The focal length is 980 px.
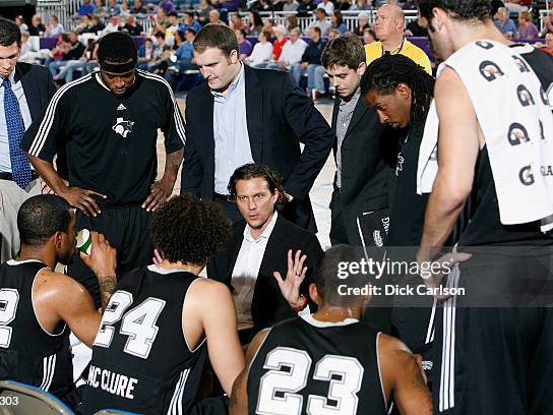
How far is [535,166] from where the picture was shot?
299cm

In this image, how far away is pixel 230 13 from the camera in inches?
954

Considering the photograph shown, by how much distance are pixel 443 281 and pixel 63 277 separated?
1.63 m

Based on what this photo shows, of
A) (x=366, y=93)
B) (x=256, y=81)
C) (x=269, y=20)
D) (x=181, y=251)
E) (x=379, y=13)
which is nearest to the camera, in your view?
(x=181, y=251)

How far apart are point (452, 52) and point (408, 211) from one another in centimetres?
117

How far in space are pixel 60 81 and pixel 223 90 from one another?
19.4 metres

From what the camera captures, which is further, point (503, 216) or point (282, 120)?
point (282, 120)

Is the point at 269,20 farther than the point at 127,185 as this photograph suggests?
Yes

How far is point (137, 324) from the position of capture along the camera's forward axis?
3506mm

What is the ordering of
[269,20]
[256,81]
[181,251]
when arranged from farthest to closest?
[269,20]
[256,81]
[181,251]

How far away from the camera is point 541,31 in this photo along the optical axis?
20055 millimetres

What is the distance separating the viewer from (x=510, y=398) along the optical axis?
10.2 ft

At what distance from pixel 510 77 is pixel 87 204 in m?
3.12

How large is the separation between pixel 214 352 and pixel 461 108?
4.11 feet

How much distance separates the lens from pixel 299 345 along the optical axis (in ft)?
10.4

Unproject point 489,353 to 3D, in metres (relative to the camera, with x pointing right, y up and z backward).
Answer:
(0.67, -0.46, -3.10)

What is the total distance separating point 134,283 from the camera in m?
3.64

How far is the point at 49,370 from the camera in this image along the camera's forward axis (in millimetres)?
4032

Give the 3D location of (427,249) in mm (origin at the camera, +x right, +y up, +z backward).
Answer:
(479, -134, -3127)

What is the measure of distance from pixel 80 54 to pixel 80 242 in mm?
20278

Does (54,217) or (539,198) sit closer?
(539,198)

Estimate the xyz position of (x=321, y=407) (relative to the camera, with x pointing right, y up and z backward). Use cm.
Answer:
(14, -63, -310)

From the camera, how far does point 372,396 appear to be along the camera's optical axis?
3104mm
